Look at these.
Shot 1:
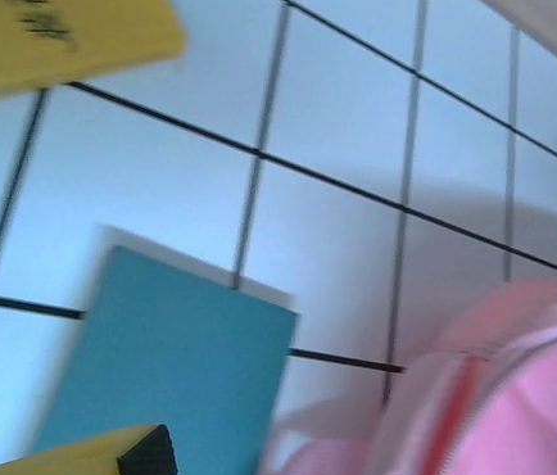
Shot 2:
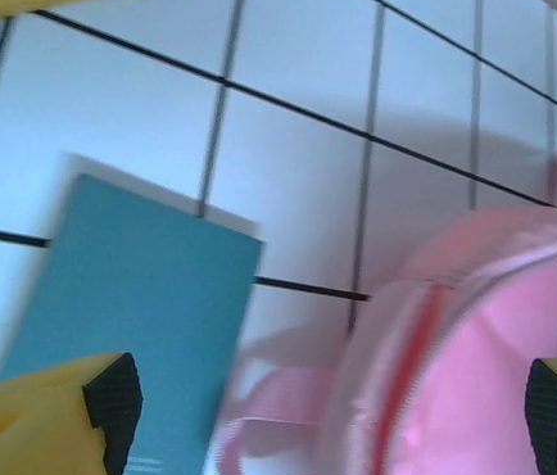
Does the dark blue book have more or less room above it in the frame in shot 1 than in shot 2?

more

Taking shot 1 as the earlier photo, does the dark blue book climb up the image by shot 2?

yes

